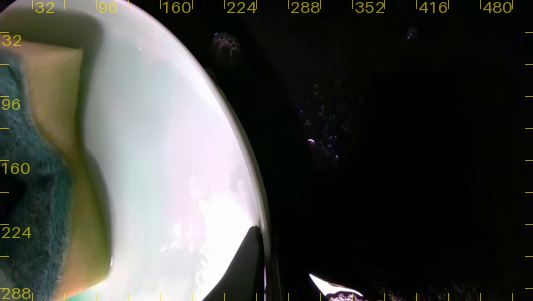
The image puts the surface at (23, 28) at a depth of 137 mm.
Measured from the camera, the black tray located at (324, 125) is 89 mm away.
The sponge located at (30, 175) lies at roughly 127 mm from the camera.
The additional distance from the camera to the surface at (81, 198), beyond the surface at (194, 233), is 20 mm.
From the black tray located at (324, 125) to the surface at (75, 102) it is 124 mm.
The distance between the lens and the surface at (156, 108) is 115 mm.
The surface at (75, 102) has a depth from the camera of 135 mm.
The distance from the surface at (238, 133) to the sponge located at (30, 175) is 107 mm.
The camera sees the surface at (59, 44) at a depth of 134 mm.
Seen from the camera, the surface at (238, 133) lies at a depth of 99 mm.
